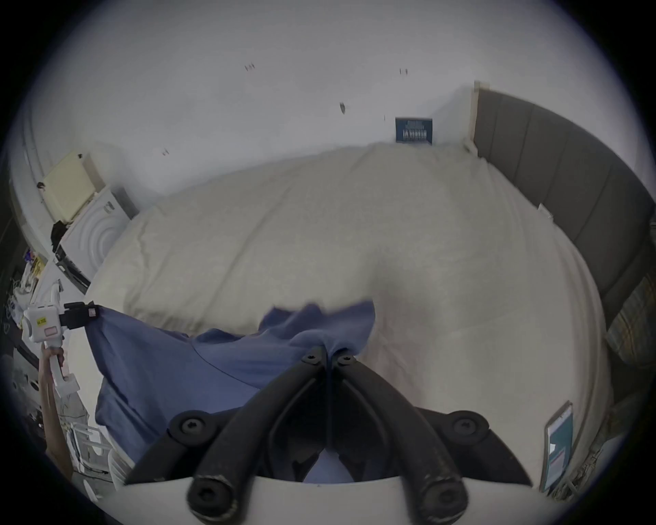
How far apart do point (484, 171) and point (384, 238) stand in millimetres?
499

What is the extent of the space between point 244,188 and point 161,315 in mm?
493

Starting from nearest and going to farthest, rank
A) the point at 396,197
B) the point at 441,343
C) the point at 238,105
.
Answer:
the point at 441,343 < the point at 396,197 < the point at 238,105

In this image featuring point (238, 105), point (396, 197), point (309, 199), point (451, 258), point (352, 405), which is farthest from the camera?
point (238, 105)

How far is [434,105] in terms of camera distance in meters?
0.57

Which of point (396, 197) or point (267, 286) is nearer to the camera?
point (267, 286)

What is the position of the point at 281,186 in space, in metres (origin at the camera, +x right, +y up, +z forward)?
(-0.145, 0.236, 0.564)

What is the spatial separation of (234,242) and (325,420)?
1.397 feet

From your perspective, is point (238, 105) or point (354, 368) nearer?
point (354, 368)

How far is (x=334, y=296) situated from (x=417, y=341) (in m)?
0.14

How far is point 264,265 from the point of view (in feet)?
1.17

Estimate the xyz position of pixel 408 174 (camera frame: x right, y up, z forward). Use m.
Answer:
(0.234, 0.257, 0.496)

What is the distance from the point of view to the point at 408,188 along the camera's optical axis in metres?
0.45

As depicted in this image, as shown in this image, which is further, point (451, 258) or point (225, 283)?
point (225, 283)

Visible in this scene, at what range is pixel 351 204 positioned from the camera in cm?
43.4

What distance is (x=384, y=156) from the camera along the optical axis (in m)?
0.61

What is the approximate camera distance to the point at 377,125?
683 millimetres

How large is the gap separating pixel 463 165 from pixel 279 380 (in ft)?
2.45

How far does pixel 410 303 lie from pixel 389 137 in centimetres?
77.6

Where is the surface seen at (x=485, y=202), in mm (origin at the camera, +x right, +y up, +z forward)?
(392, 149, 363)

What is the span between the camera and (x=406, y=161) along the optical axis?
0.56 metres

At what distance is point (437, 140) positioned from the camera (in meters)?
0.69

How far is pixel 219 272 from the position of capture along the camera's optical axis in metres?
0.37
